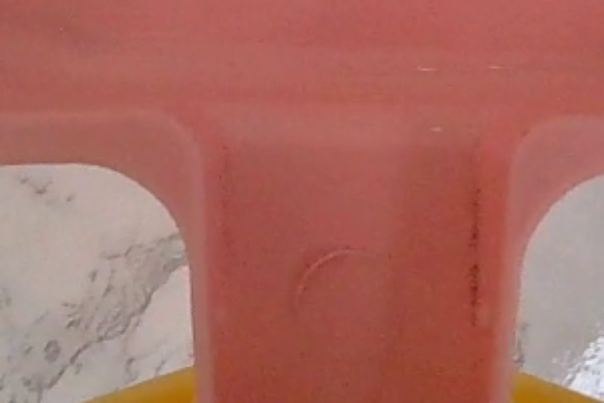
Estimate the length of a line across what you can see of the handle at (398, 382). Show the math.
True size ≈ 2.6 cm
Endpoints: (198, 382), (508, 382)
Size in the image = 508 - 198 = 310 px
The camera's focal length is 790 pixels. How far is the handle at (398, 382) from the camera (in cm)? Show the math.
Distance = focal length · true size / size in the image = 790 · 2.6 / 310 = 6.6 cm
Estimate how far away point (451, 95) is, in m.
0.080
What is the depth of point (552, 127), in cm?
6.1
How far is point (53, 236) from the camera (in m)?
0.190
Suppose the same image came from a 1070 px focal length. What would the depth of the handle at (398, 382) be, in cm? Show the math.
Distance = focal length · true size / size in the image = 1070 · 2.6 / 310 = 9.0 cm
